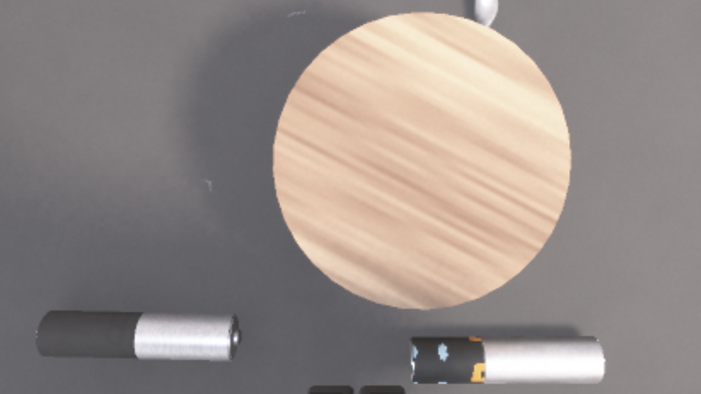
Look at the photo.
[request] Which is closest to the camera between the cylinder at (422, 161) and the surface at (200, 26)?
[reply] The cylinder at (422, 161).
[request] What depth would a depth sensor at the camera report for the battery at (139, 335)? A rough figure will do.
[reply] Approx. 13 centimeters.
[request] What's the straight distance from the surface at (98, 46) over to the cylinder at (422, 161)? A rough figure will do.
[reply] Approx. 8 centimeters.
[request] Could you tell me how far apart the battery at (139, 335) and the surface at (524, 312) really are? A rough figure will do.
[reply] Approx. 9 centimeters.
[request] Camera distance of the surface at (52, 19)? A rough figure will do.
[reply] Approx. 13 centimeters.
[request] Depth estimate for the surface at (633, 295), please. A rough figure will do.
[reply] Approx. 14 centimeters.
